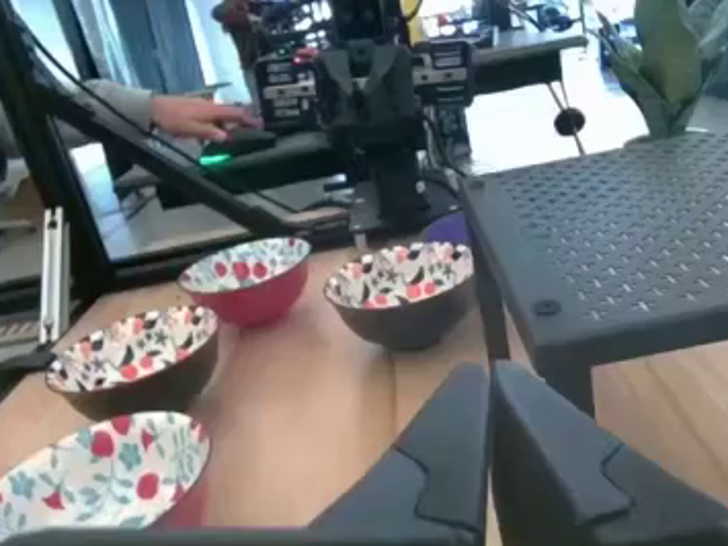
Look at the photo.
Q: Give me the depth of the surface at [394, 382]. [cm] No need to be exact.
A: 47
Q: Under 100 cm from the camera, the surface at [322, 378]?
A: yep
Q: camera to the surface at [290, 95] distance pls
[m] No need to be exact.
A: 0.60
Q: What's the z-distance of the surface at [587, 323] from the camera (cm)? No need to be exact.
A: 21
